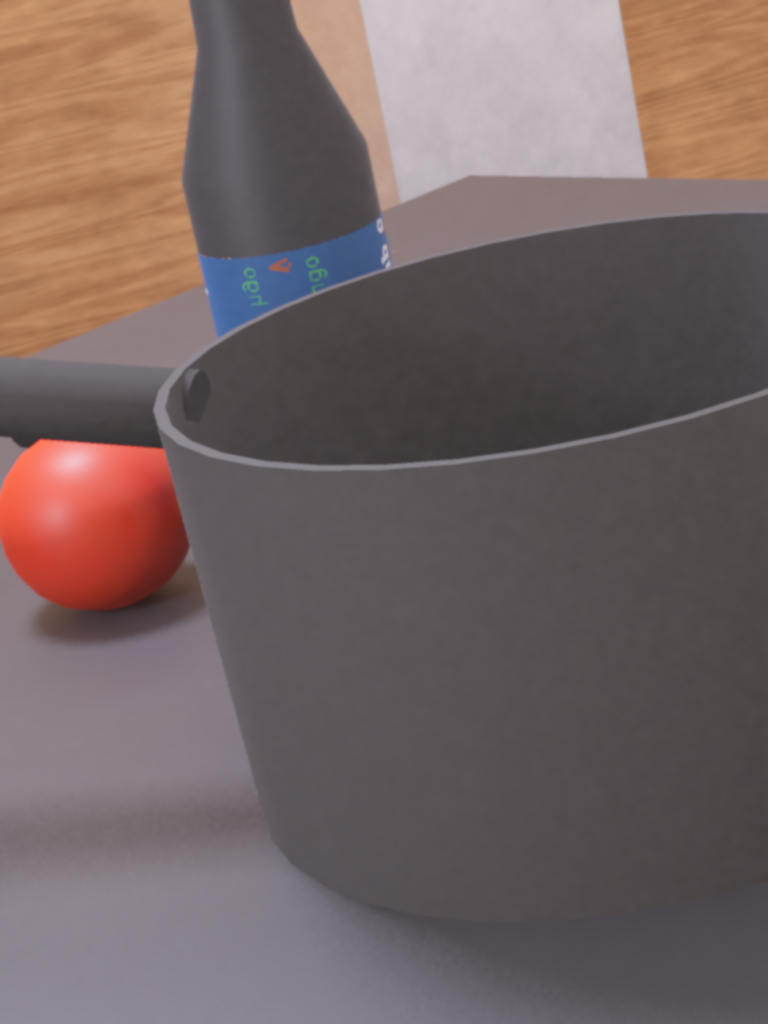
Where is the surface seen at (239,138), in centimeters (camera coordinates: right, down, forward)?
(-4.4, -11.4, 74.3)

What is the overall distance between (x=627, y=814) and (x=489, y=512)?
0.261ft

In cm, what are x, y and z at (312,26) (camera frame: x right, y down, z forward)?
(-8.5, -57.9, 290.4)

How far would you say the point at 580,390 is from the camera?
2.359ft

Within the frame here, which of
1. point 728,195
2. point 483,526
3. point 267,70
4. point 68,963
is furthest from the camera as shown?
point 728,195

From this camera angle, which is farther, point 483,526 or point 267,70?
point 267,70

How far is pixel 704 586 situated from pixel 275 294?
0.256 meters

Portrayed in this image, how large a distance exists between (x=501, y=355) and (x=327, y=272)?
0.070 meters

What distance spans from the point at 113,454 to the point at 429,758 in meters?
0.266

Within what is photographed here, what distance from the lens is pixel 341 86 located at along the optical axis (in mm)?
2906

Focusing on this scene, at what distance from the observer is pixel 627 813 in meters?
0.552

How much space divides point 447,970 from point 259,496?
4.56 inches

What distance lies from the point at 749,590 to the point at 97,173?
8.984 feet

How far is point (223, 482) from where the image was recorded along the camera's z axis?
1.853 feet

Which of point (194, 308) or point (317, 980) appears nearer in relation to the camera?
point (317, 980)

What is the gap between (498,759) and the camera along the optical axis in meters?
0.551

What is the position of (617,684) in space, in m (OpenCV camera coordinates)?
(0.052, 0.038, 0.540)

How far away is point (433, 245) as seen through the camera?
1218 mm

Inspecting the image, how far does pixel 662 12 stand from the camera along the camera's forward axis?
3373mm

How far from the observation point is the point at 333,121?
29.56 inches

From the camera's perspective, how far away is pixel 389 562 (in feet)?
1.773

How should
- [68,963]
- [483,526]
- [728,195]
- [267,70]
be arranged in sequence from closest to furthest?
[483,526]
[68,963]
[267,70]
[728,195]
